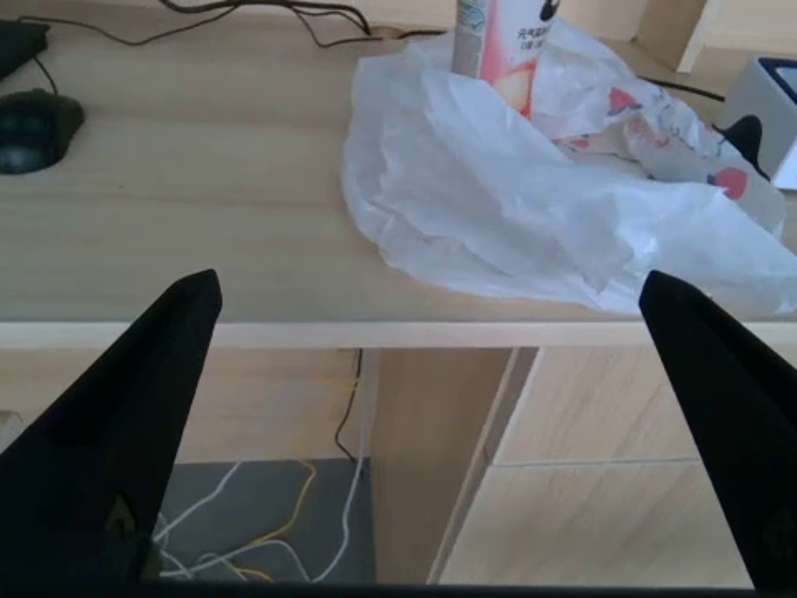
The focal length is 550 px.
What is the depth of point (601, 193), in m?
0.218
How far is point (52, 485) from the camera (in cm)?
7.2
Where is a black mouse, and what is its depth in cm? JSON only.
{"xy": [32, 122], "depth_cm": 34.6}
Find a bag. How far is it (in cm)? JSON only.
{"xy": [512, 206], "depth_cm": 23.6}
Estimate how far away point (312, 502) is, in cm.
110.9
